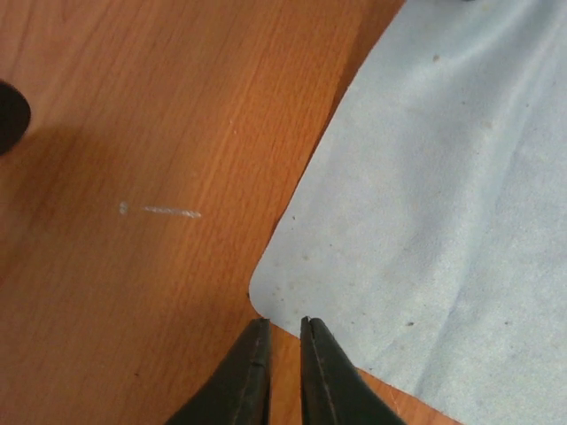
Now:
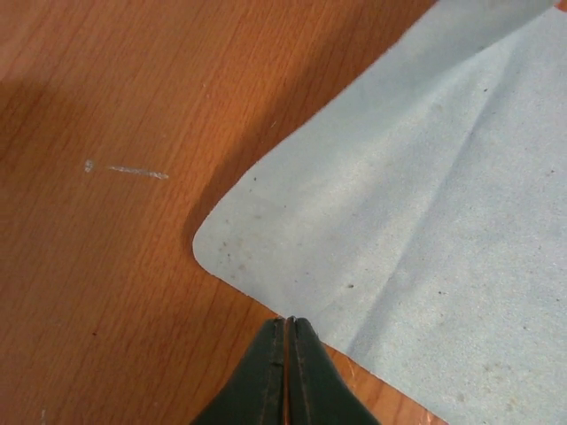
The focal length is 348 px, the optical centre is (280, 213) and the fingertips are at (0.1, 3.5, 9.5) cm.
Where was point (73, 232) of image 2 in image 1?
[111, 273]
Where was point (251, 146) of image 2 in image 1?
[281, 180]
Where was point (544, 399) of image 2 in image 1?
out of view
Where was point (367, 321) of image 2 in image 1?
[432, 360]
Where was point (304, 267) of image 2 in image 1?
[359, 308]
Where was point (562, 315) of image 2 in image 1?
out of view
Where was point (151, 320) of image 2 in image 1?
[191, 359]
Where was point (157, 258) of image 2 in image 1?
[194, 297]
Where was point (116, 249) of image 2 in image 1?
[153, 288]
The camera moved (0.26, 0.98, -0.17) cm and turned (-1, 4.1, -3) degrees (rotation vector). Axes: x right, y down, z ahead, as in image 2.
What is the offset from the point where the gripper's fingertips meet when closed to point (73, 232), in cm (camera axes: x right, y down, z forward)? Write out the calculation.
In image 1: (111, 273)
Lens distortion: small
Without the rotation = (111, 273) rotated by (1, -4.1, 3) degrees = (77, 259)
Shift in y = 259 - 232 = 27 px
Pixels from centre = 259 - 213 = 46 px
Depth = (focal length × move down - pixels from centre × move ahead) / shift = (348 × 0.98 - 46 × (-0.17)) / 27 = (341.04 - (-7.82)) / 27 = 348.86 / 27 = 12.9 cm
Right of the camera = (x - centre x) × depth / focal length = (73 - 280) × 12.9 / 348 = -7.7 cm
Down from the camera = (y - centre y) × depth / focal length = (232 - 213) × 12.9 / 348 = 0.7 cm
From the fingertips = (right, down, depth) - fingertips = (-7.7, 0.7, 12.9) - (0.1, 3.5, 9.5) = (-7.8, -2.8, 3.4) cm
Would closing now pinch that exact spot? no
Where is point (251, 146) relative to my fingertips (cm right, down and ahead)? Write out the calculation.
In image 1: (281, 180)
Lens distortion: small
Without the rotation = (281, 180) rotated by (1, -4.1, 3) degrees = (258, 173)
Shift in y = 173 - 146 = 27 px
Pixels from centre = 173 - 213 = -40 px
Depth = (focal length × move down - pixels from centre × move ahead) / shift = (348 × 0.98 - (-40) × (-0.17)) / 27 = (341.04 - 6.8) / 27 = 334.24 / 27 = 12.4 cm
Right of the camera = (x - centre x) × depth / focal length = (251 - 280) × 12.4 / 348 = -1.0 cm
Down from the camera = (y - centre y) × depth / focal length = (146 - 213) × 12.4 / 348 = -2.4 cm
From the fingertips = (right, down, depth) - fingertips = (-1.0, -2.4, 12.4) - (0.1, 3.5, 9.5) = (-1.1, -5.9, 2.9) cm
Would closing now pinch that exact spot? no
